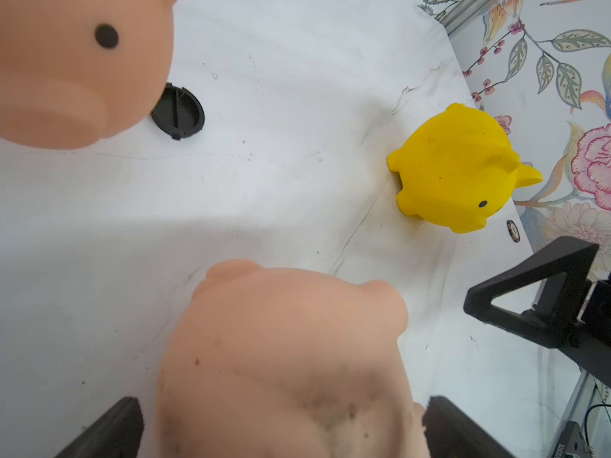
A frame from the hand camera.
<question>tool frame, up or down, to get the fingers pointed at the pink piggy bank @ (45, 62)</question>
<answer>up</answer>
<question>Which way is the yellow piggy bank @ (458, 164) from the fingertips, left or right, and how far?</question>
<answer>right: 15.7 centimeters</answer>
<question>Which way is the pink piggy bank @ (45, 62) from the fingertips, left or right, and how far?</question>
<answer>left: 7.5 centimeters</answer>
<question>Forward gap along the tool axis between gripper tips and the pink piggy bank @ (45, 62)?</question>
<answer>4.5 centimeters</answer>
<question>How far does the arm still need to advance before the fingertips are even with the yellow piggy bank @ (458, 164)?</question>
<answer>21.0 centimeters</answer>
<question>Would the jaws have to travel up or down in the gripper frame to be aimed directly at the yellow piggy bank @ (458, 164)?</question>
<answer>up</answer>
